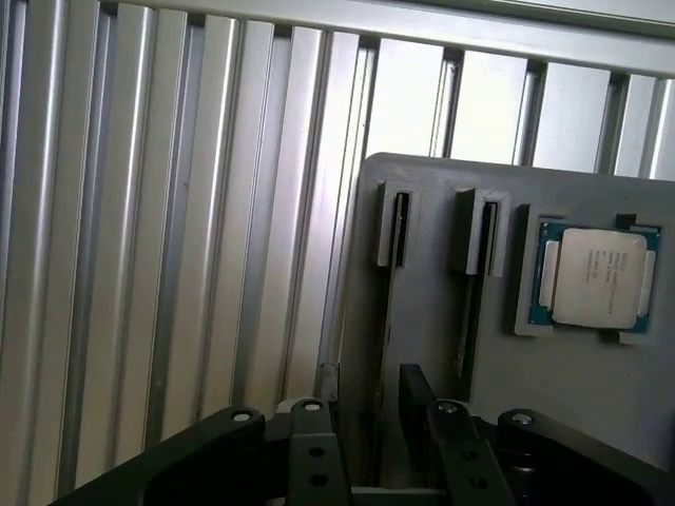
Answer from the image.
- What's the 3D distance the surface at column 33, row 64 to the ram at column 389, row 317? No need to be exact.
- 0.20m
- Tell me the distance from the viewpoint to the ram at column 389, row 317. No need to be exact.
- 0.19m
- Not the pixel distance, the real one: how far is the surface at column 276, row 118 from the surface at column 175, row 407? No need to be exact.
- 0.15m
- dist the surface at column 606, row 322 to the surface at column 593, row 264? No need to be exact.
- 0.03m
